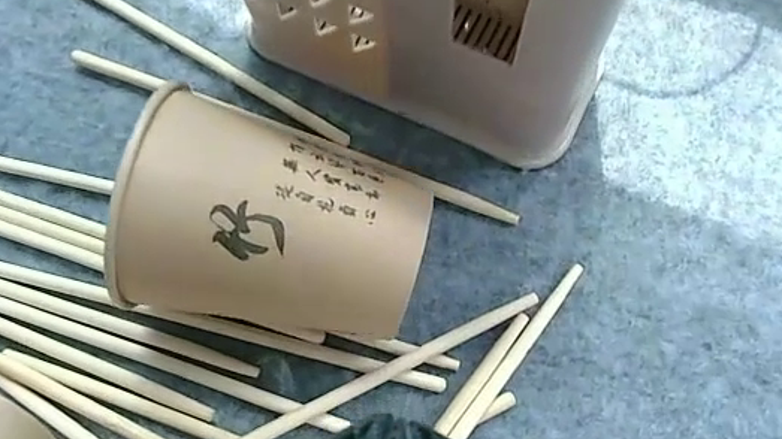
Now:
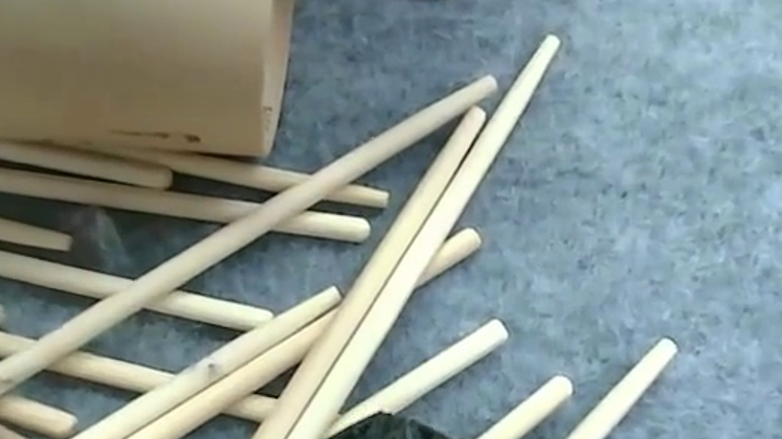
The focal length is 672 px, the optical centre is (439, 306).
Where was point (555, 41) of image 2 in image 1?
[580, 268]
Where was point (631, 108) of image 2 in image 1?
[625, 318]
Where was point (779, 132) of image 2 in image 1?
[722, 346]
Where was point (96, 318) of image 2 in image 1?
[276, 426]
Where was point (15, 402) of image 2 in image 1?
out of view
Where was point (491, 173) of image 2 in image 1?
[528, 355]
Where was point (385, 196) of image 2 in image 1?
[457, 363]
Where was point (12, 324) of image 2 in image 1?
[219, 421]
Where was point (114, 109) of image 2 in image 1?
[318, 322]
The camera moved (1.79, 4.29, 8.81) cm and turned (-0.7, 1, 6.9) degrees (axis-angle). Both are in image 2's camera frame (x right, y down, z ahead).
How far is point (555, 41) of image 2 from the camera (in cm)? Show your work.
Same point in image 1: (580, 268)
Lens distortion: small
Corrected for the turn = (580, 268) rotated by (0.7, -1, -6.9) degrees = (562, 244)
Parallax in y = 244 − 41 = 203 px
Pixels from centre = 244 − 306 = -62 px
Depth = (focal length × move down − pixels from centre × move ahead) ÷ parallax = (672 × 4.29 − (-62) × 8.81) ÷ 203 = (2882.88 − (-546.22)) ÷ 203 = 3429.1 ÷ 203 = 16.9 cm
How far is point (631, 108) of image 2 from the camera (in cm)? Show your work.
Same point in image 1: (625, 318)
Lens distortion: small
Corrected for the turn = (625, 318) rotated by (0.7, -1, -6.9) degrees = (612, 288)
Parallax in y = 288 − 108 = 180 px
Pixels from centre = 288 − 306 = -18 px
Depth = (focal length × move down − pixels from centre × move ahead) ÷ parallax = (672 × 4.29 − (-18) × 8.81) ÷ 180 = (2882.88 − (-158.58)) ÷ 180 = 3041.46 ÷ 180 = 16.9 cm
